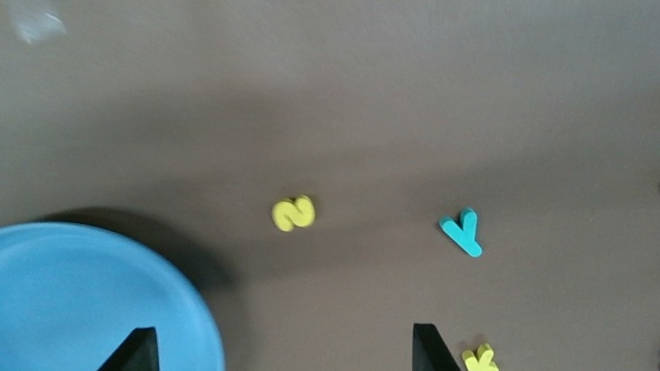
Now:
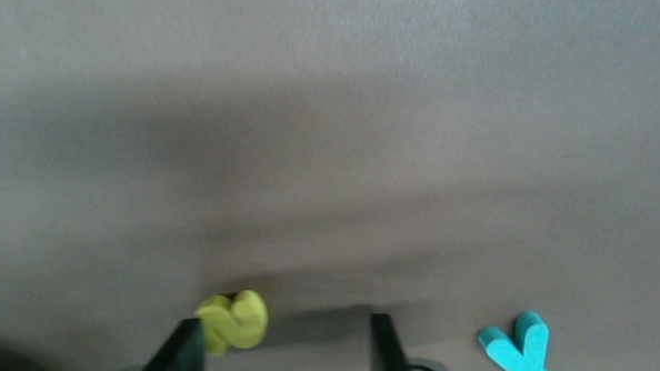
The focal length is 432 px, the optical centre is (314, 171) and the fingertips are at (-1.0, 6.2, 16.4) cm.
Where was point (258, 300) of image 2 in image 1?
[309, 200]
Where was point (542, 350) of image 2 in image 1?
[474, 227]
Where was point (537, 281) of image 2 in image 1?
[471, 188]
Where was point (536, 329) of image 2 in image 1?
[469, 215]
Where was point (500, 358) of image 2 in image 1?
[450, 232]
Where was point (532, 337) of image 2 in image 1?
[468, 219]
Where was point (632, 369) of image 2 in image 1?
[527, 239]
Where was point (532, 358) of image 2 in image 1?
[468, 232]
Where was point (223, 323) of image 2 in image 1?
[290, 212]
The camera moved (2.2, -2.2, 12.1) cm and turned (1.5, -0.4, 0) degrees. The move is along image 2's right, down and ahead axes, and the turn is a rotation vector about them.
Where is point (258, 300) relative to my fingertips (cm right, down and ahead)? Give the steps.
In image 1: (309, 200)
Lens distortion: small
Corrected for the turn = (309, 200) rotated by (-1.5, 0.4, 0) degrees = (312, 211)
Parallax in y = 211 - 300 = -89 px
Pixels from centre = 211 - 171 = 40 px
Depth = (focal length * move down - pixels from centre * move ahead) / parallax = (432 * (-2.2) - 40 * 12.1) / (-89) = (-950.4 - 484) / (-89) = -1434.4 / (-89) = 16.1 cm
Right of the camera = (x - centre x) * depth / focal length = (258 - 314) * 16.1 / 432 = -2.1 cm
Down from the camera = (y - centre y) * depth / focal length = (300 - 171) * 16.1 / 432 = 4.8 cm
Offset = (right, down, depth) - fingertips = (-2.1, 4.8, 16.1) - (-1.0, 6.2, 16.4) = (-1.1, -1.4, -0.3) cm
Would closing now pinch that exact spot? maybe
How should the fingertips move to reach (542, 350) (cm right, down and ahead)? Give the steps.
In image 1: (474, 227)
Lens distortion: small
Corrected for the turn = (474, 227) rotated by (-1.5, 0.4, 0) degrees = (478, 239)
Parallax in y = 239 - 350 = -111 px
Pixels from centre = 239 - 171 = 68 px
Depth = (focal length * move down - pixels from centre * move ahead) / parallax = (432 * (-2.2) - 68 * 12.1) / (-111) = (-950.4 - 822.8) / (-111) = -1773.2 / (-111) = 16.0 cm
Right of the camera ~ 8.6 cm
Down from the camera ~ 6.7 cm
Offset = (right, down, depth) - fingertips = (8.6, 6.7, 16.0) - (-1.0, 6.2, 16.4) = (9.6, 0.5, -0.4) cm
Would closing now pinch that exact spot? no
